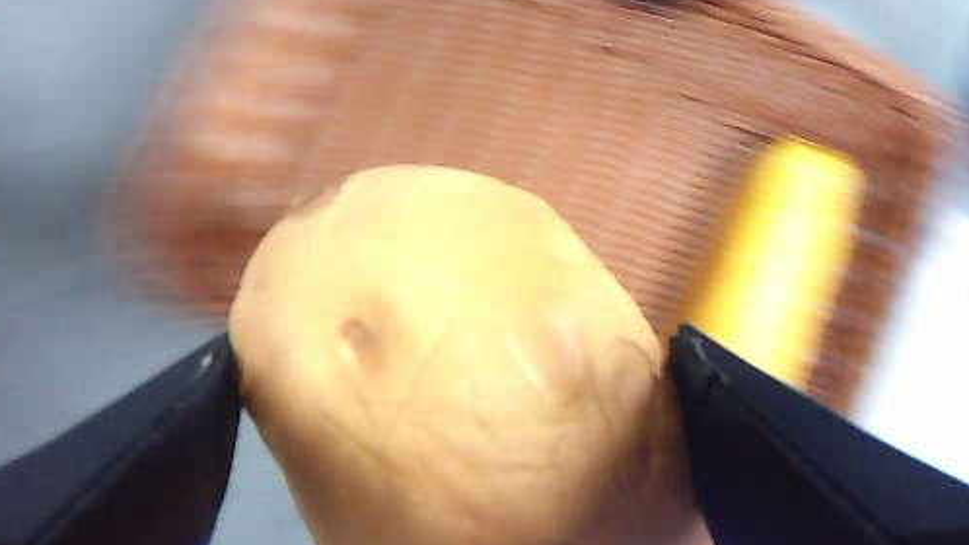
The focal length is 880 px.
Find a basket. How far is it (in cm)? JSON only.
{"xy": [629, 148], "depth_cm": 39.8}
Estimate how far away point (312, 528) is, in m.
0.115
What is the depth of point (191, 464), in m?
0.113
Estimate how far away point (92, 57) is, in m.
0.474
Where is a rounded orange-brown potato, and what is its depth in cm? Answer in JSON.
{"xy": [464, 390], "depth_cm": 10.2}
